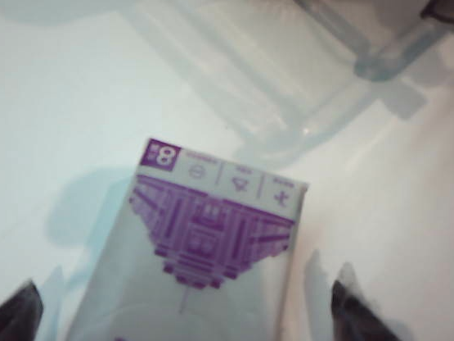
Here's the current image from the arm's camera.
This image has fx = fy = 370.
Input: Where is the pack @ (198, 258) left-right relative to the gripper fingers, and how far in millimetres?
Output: right 3
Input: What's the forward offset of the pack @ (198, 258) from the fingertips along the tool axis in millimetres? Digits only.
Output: 9
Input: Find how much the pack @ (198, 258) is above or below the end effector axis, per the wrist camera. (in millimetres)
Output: up 3
